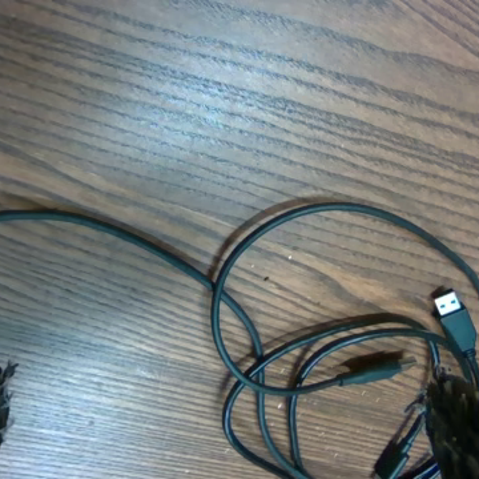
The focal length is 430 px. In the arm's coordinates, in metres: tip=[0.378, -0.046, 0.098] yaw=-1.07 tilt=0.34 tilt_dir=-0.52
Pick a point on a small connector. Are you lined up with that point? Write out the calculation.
Small connector: pixel (451, 312)
Going straight down, the gripper lands at: (154, 253)
Gap right in the image ≈ 0.167 m
Gap up in the image ≈ -0.048 m
Image right, in the arm's axes = (cos(yaw), sin(yaw)) = (cos(-1.07), sin(-1.07)) = (0.480, -0.877)
Image up, in the arm's axes = (-sin(yaw), cos(yaw)) = (0.877, 0.480)
Move = gap right × image right + gap up × image up = 0.167 × (0.480, -0.877) + (-0.048) × (0.877, 0.480) = (0.038, -0.169) m
Goal = tip + move = (0.378, -0.046) + (0.038, -0.169) = (0.416, -0.215) m
Distance to move = √(0.038² + (-0.169)²) = 0.173 m
Lined up (within 0.02 m)? 0.173 ≥ 0.02, so no
